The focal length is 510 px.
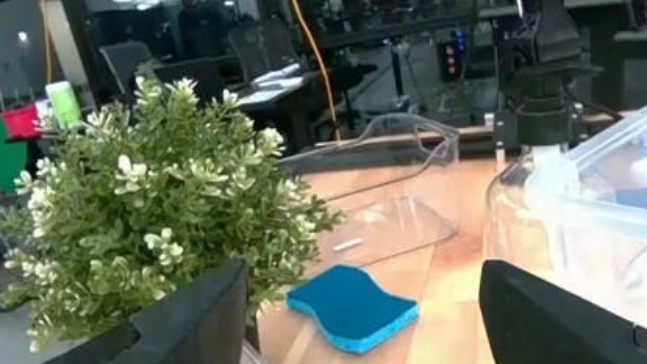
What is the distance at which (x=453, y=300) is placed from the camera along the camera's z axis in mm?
418

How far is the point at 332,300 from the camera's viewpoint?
0.435 meters

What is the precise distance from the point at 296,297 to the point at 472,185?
30.8cm

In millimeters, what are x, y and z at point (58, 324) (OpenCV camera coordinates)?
(-135, 73, 255)

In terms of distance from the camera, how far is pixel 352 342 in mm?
380

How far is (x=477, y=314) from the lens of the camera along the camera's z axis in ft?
1.294

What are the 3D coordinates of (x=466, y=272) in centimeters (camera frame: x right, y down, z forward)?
(13.0, 8.2, 45.7)

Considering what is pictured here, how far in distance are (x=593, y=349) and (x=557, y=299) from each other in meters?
0.016

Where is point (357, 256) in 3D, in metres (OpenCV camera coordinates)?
(0.035, 0.077, 0.520)

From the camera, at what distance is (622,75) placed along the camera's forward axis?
1.236 m

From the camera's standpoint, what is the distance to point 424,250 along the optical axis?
51.0cm

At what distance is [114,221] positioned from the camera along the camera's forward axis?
245mm

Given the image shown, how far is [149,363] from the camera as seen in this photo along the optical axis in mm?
60

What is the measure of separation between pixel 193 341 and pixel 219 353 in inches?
0.54

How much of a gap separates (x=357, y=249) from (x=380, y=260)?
3.8cm

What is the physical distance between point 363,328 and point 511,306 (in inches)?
12.34

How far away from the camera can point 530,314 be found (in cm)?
8.4
